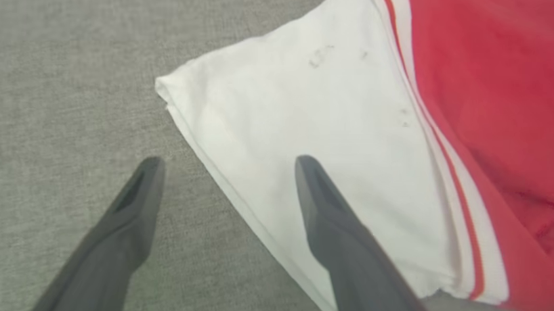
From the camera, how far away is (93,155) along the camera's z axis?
13.5 cm

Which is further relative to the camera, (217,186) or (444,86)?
(444,86)

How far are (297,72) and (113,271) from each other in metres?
0.123

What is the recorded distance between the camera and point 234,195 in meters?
0.138

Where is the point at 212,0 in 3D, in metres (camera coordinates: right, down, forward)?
(-0.036, -0.087, 0.179)

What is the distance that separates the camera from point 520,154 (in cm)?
14.9

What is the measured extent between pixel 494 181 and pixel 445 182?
0.095 feet

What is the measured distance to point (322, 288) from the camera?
0.127m

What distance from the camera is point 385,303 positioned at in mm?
65

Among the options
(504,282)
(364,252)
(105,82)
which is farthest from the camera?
(105,82)

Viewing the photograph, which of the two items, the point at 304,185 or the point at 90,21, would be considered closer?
the point at 304,185

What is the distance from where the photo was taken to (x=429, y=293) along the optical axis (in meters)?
0.135

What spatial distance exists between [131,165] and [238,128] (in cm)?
4.9

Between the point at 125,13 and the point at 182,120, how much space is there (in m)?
0.077

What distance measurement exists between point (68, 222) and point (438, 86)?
17.4 centimetres

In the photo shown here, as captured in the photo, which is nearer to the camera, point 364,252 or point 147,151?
point 364,252

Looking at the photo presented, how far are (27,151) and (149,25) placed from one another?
3.39 inches

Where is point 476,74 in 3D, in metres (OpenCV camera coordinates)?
(0.096, -0.039, 0.167)

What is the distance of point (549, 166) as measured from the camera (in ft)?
0.480

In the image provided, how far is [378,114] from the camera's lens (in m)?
0.151

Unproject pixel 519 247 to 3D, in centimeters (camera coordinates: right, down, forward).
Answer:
(8.8, 3.3, 12.8)

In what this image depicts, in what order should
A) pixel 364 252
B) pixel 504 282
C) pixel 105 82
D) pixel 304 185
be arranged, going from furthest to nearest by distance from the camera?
pixel 105 82 → pixel 504 282 → pixel 304 185 → pixel 364 252

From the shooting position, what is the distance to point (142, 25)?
165 millimetres
